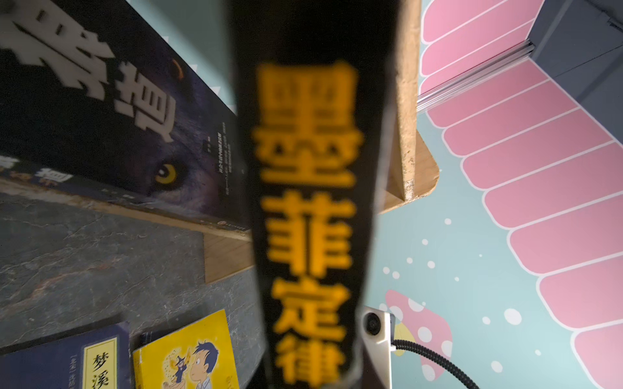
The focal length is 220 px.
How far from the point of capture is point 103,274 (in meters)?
0.302

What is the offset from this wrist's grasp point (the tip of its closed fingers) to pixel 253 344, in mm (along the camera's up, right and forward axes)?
(-281, -141, 399)

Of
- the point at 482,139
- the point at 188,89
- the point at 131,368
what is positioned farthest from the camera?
the point at 482,139

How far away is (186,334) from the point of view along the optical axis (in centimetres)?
34.2

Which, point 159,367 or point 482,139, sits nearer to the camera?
point 159,367

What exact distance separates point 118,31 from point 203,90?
0.266ft

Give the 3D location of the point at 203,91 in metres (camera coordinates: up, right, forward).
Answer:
(0.098, -0.122, 0.236)

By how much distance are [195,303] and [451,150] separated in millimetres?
743

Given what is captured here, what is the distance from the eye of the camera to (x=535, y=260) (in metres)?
0.509

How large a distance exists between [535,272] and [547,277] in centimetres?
2.2

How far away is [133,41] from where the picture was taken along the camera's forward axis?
170mm

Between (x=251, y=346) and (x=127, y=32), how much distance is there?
547mm

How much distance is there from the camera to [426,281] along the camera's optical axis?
0.579 m

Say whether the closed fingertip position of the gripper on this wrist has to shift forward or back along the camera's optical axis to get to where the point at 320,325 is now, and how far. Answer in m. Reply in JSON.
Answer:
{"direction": "back", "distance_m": 0.043}

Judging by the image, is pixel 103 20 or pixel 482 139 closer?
pixel 103 20

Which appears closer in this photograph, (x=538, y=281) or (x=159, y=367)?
(x=159, y=367)

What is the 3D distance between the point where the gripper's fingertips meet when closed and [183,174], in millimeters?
151

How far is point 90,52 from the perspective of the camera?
0.136 metres

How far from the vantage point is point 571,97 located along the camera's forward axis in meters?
0.575

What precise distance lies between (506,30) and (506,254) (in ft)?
1.833

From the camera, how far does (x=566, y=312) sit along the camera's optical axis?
46.7 cm

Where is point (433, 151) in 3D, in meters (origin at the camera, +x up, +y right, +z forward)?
(0.105, 0.364, 0.671)

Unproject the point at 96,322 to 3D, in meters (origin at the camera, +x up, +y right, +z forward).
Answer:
(-0.161, -0.280, 0.278)

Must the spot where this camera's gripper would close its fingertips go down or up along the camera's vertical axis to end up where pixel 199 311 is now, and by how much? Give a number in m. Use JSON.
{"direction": "down", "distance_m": 0.166}

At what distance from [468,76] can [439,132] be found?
0.595 feet

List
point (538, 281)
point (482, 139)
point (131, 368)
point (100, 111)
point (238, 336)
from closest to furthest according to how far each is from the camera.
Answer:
point (100, 111) < point (131, 368) < point (238, 336) < point (538, 281) < point (482, 139)

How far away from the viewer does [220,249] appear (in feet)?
1.488
